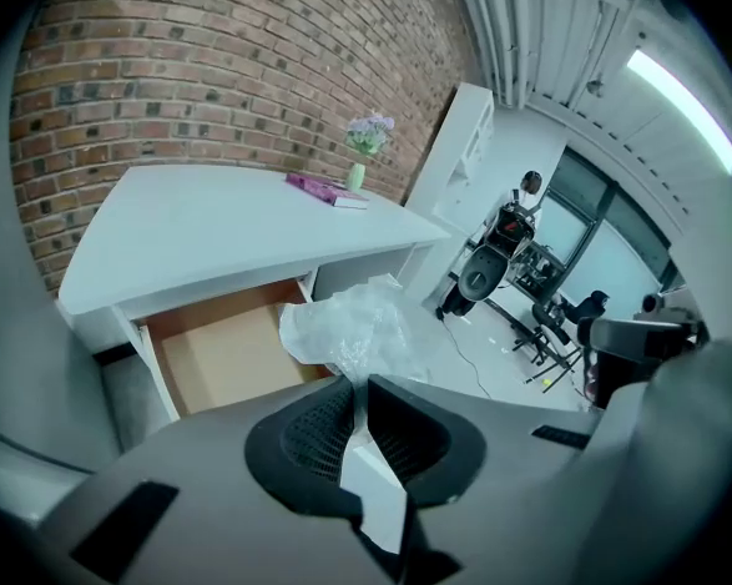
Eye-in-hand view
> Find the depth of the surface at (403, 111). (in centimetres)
~93.9 cm
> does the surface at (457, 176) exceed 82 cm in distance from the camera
yep
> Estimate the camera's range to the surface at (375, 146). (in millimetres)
~600 mm
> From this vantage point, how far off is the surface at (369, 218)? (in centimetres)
~52.1 cm
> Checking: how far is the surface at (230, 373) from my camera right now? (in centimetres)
~30.9 cm
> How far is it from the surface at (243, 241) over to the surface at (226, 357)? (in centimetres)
~25.8 cm
